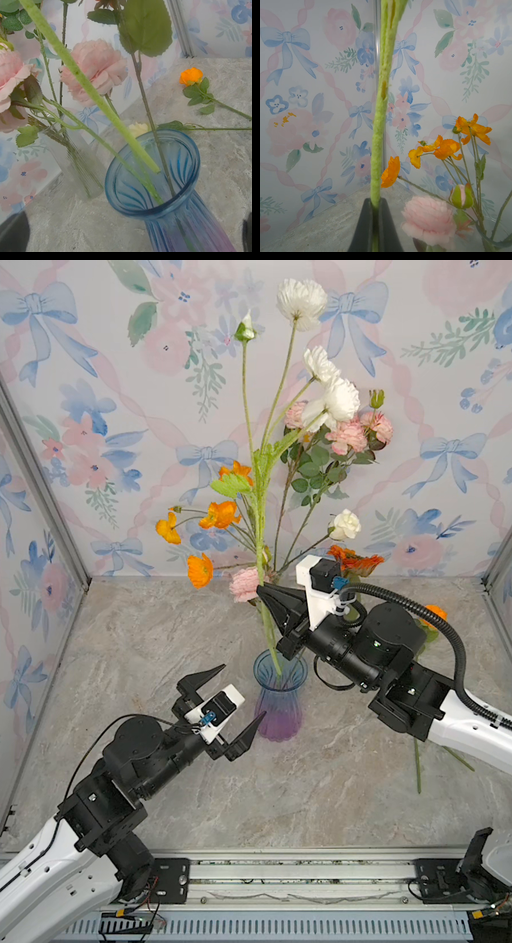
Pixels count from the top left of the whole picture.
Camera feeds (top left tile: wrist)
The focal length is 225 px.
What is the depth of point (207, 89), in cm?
66.1
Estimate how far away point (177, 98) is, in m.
0.71
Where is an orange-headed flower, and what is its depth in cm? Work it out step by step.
Location: (190, 76)
Endpoints: (179, 80), (202, 72)
Size in pixels = sqrt((202 - 179)^2 + (80 - 72)^2) = 24 px
True size: about 7.4 cm
Distance = focal length * true size / size in pixels = 225 * 7.4 / 24 = 69.4 cm
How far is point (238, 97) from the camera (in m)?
0.60
